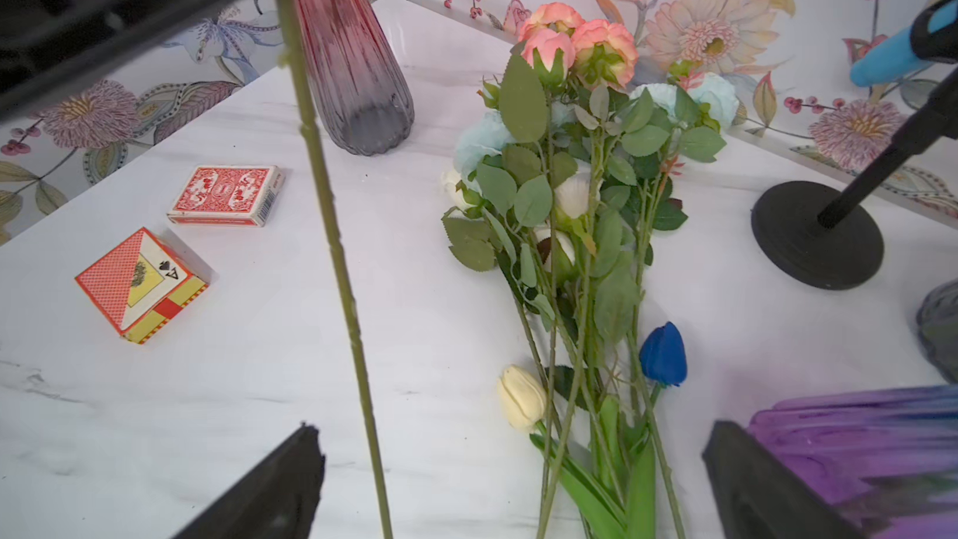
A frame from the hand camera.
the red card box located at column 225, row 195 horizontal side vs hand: left
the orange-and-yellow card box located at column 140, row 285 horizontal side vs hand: left
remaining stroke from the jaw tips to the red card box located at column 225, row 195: 31.7cm
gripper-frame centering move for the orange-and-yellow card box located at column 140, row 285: 33.7cm to the left, 11.0cm down
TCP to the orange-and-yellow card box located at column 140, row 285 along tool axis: 23.0cm
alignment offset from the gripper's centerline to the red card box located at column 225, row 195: 30.2cm to the left, 6.3cm down
